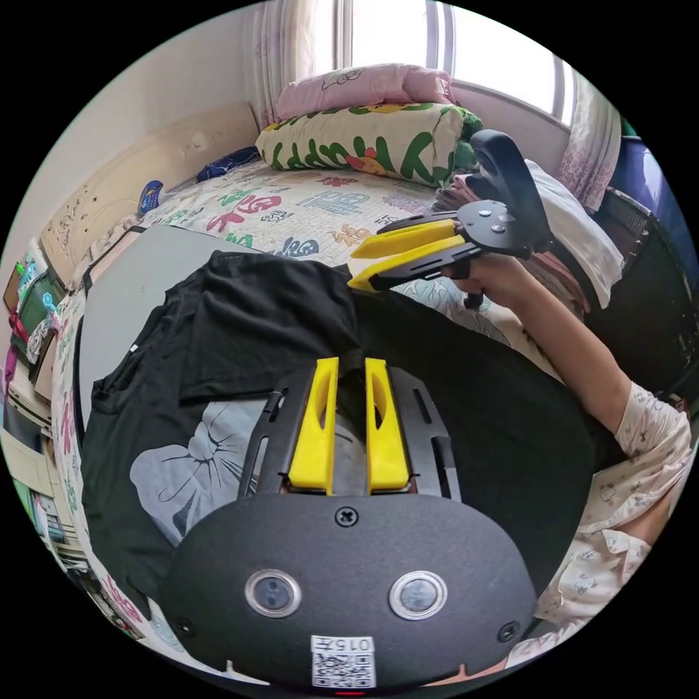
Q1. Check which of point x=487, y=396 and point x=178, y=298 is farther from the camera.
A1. Farther: point x=178, y=298

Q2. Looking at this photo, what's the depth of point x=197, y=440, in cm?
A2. Estimated at 19.5 centimetres.

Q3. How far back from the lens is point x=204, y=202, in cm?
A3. It's about 66.6 centimetres away.

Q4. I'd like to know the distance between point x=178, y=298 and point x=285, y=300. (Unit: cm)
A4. Looks like 22.4 centimetres.

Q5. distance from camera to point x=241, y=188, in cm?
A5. Roughly 69.4 centimetres.

